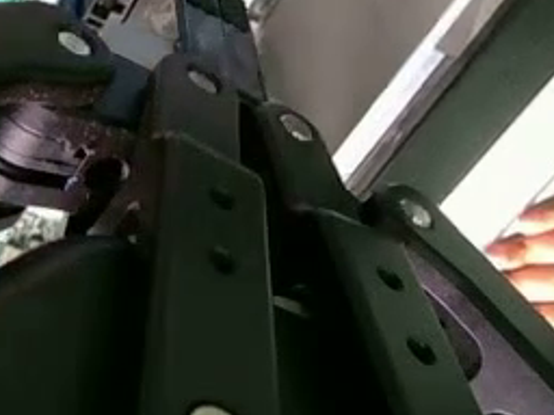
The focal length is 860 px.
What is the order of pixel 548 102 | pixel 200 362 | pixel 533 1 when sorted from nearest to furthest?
pixel 200 362
pixel 533 1
pixel 548 102

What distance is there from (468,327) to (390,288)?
0.02 metres

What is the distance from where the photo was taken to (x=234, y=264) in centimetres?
8.7

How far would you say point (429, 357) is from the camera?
0.09 meters

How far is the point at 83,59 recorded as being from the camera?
111 millimetres

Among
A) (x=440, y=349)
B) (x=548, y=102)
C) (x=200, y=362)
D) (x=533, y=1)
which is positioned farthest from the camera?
(x=548, y=102)

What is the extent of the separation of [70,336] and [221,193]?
1.02 inches

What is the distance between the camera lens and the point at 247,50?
14.6cm

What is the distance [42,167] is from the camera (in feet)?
0.36

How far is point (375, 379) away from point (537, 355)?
3.2 centimetres

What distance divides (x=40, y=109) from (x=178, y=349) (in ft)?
0.15

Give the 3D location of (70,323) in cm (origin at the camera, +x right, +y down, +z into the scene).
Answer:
(-1.9, 1.1, 7.9)

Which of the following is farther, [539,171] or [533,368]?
[539,171]

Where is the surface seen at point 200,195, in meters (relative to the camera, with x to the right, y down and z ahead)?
(-0.008, -0.001, 0.093)

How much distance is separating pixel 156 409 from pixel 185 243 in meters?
0.02

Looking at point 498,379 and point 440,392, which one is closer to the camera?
point 440,392

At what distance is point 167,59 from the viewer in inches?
4.86

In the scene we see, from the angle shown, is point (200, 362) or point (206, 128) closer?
point (200, 362)

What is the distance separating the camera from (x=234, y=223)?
0.303 ft

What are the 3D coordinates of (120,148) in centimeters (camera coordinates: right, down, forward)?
(-2.1, -0.8, 11.5)

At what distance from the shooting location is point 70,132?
0.360 feet

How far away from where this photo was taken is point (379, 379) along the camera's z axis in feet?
0.28
